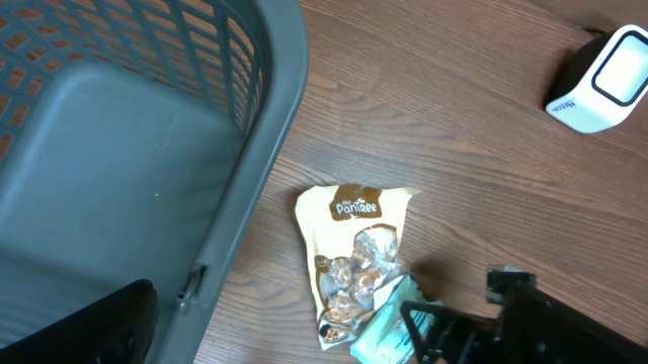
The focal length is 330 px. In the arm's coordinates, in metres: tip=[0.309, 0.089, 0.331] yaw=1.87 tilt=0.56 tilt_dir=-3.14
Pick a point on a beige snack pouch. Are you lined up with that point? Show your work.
Beige snack pouch: at (349, 213)
Where the gripper would land: (276, 228)
Gap right in the image ≈ 0.087 m
Gap up in the image ≈ 0.020 m
Image right, in the arm's axes = (cos(yaw), sin(yaw)) = (cos(1.87), sin(1.87)) = (-0.295, 0.956)
Image up, in the arm's axes = (-sin(yaw), cos(yaw)) = (-0.956, -0.295)
Move = gap right × image right + gap up × image up = 0.087 × (-0.295, 0.956) + 0.020 × (-0.956, -0.295) = (-0.045, 0.077) m
New position = tip + move = (0.309, 0.089) + (-0.045, 0.077) = (0.264, 0.166) m
Length of the move = √((-0.045)² + 0.077²) = 0.089 m
Lined up (within 0.02 m)? 0.089 ≥ 0.02, so no
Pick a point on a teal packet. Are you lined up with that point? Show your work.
Teal packet: at (383, 347)
Where the gripper would land: (276, 228)
Gap right in the image ≈ 0.135 m
Gap up in the image ≈ -0.147 m
Image right, in the arm's axes = (cos(yaw), sin(yaw)) = (cos(1.87), sin(1.87)) = (-0.295, 0.956)
Image up, in the arm's axes = (-sin(yaw), cos(yaw)) = (-0.956, -0.295)
Move = gap right × image right + gap up × image up = 0.135 × (-0.295, 0.956) + (-0.147) × (-0.956, -0.295) = (0.101, 0.172) m
New position = tip + move = (0.309, 0.089) + (0.101, 0.172) = (0.410, 0.261) m
Length of the move = √(0.101² + 0.172²) = 0.199 m
Lined up (within 0.02 m)? 0.199 ≥ 0.02, so no
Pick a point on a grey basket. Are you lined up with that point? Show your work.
Grey basket: at (152, 85)
Where the gripper would land: (276, 228)
Gap right in the image ≈ -0.151 m
Gap up in the image ≈ 0.170 m
Image right, in the arm's axes = (cos(yaw), sin(yaw)) = (cos(1.87), sin(1.87)) = (-0.295, 0.956)
Image up, in the arm's axes = (-sin(yaw), cos(yaw)) = (-0.956, -0.295)
Move = gap right × image right + gap up × image up = -0.151 × (-0.295, 0.956) + 0.170 × (-0.956, -0.295) = (-0.118, -0.195) m
New position = tip + move = (0.309, 0.089) + (-0.118, -0.195) = (0.191, -0.106) m
Length of the move = √((-0.118)² + (-0.195)²) = 0.228 m
Lined up (within 0.02 m)? 0.228 ≥ 0.02, so no
